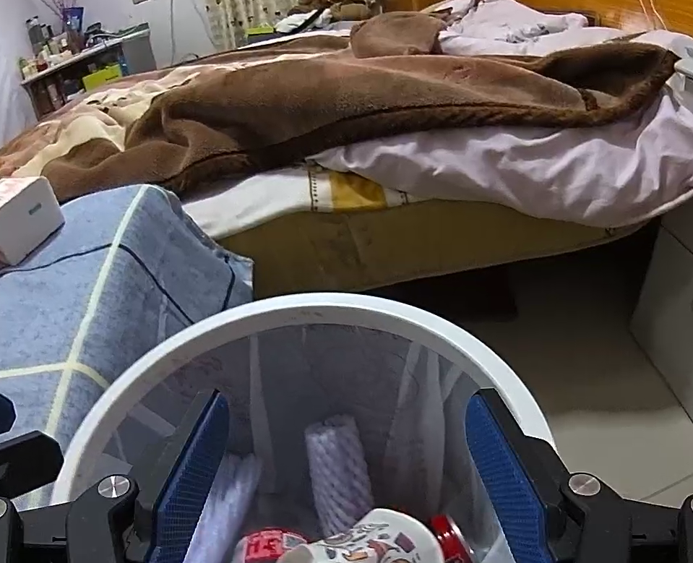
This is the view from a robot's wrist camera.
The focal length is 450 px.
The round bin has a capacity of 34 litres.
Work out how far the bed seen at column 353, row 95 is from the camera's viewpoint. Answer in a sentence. Relative to the camera, the bed seen at column 353, row 95 sits at a depth of 60.0 cm.
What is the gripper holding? Nothing, it's open
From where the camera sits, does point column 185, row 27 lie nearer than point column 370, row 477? no
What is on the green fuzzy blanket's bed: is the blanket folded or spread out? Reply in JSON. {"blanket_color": "brown, not green", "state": "spread loosely over the bed"}
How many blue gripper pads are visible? Two blue pads
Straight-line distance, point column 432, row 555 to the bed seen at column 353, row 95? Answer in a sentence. The distance separating point column 432, row 555 and the bed seen at column 353, row 95 is roughly 57.5 cm.
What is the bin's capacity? The bin's capacity is 34 litres.
